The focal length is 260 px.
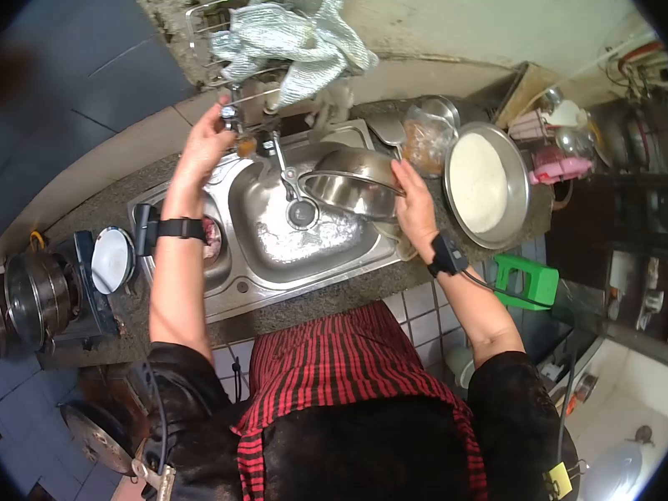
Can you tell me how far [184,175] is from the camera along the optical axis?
27.6cm

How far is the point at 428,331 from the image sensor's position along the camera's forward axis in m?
1.625

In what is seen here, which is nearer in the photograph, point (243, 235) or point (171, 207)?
point (171, 207)

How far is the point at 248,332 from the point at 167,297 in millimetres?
470

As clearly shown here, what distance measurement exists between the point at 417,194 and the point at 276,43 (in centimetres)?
32.6

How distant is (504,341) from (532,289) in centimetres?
137.8

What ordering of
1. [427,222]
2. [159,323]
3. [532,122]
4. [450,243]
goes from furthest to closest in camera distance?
1. [532,122]
2. [427,222]
3. [450,243]
4. [159,323]

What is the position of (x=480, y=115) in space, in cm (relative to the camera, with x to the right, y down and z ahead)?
(56.0, -51.4, 76.1)

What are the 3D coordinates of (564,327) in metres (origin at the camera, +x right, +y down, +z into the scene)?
(2.478, 0.823, 1.810)

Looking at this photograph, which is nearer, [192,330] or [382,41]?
[192,330]

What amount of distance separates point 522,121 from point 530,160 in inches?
16.04

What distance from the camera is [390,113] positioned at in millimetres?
688

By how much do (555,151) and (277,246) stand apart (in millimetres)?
1123

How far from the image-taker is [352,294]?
73.9 cm

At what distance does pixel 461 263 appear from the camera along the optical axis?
1.193 feet

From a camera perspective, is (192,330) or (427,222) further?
(427,222)

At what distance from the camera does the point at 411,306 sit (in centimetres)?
155.6

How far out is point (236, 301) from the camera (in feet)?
2.201

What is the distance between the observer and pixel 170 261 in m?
0.274

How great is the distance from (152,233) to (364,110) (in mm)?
653

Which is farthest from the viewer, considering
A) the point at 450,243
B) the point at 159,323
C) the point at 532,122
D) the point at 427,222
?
the point at 532,122

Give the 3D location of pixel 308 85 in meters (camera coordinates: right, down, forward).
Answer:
(-0.025, -0.165, 0.219)

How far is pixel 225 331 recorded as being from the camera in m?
0.679
